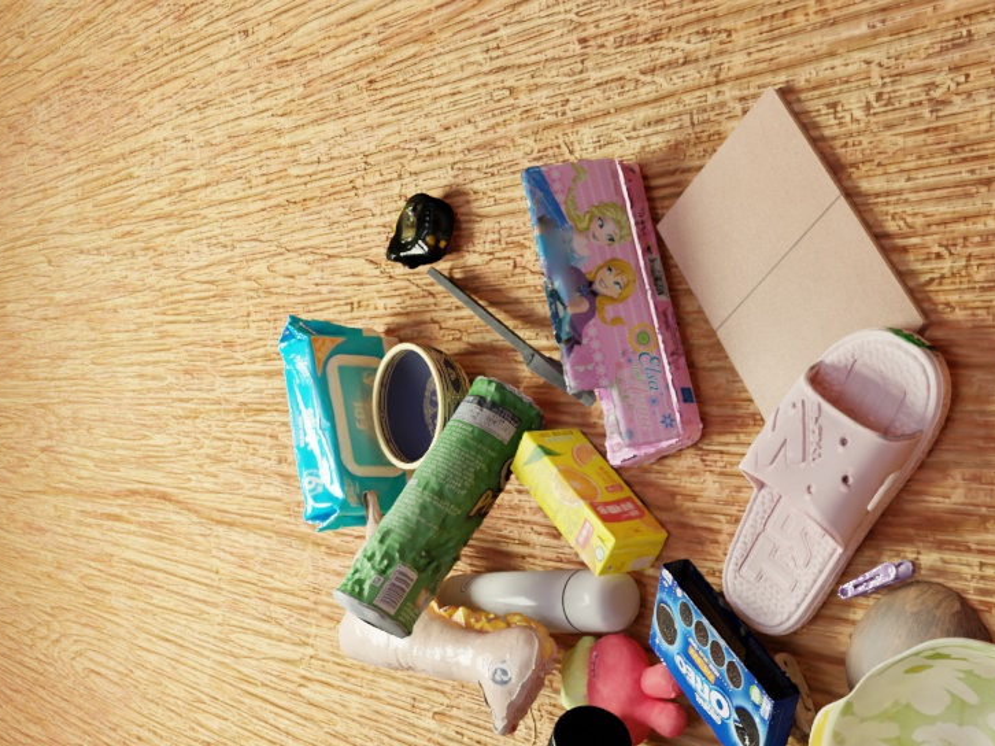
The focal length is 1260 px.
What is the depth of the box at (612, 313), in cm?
94.5
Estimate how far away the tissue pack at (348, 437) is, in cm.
120.5
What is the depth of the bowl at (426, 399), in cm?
114.5
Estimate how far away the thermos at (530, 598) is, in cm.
105.7
